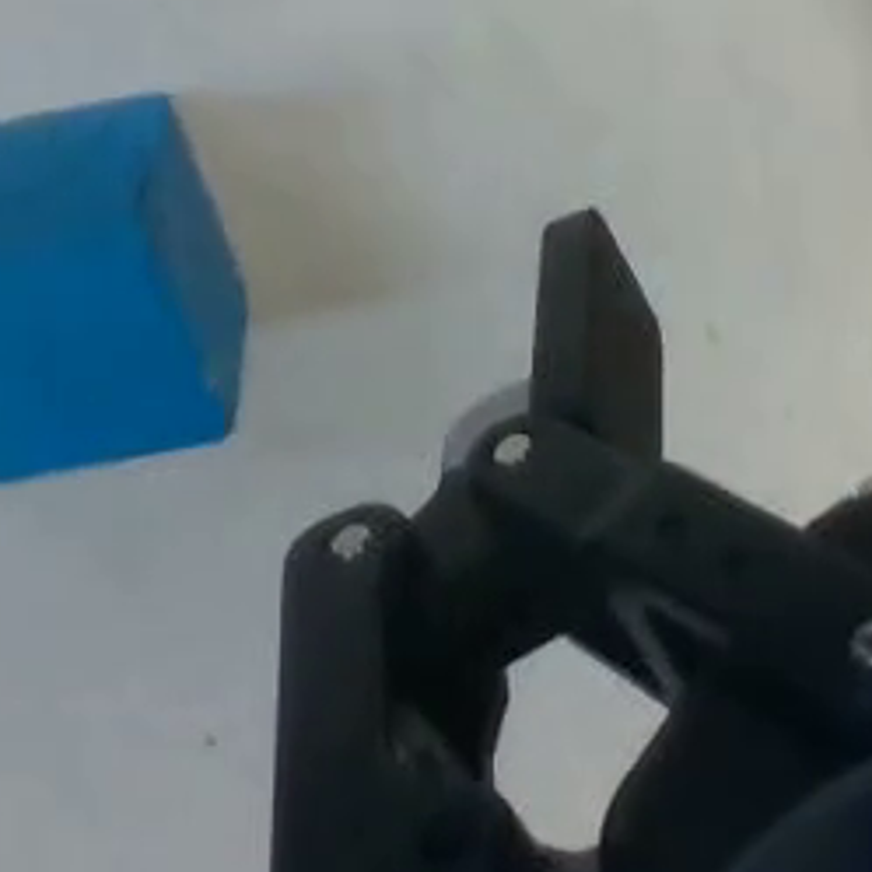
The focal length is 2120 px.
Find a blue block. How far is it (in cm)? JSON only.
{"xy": [61, 288], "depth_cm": 37.7}
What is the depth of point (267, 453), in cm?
46.6
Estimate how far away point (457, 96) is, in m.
0.414
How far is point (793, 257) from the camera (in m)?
0.445
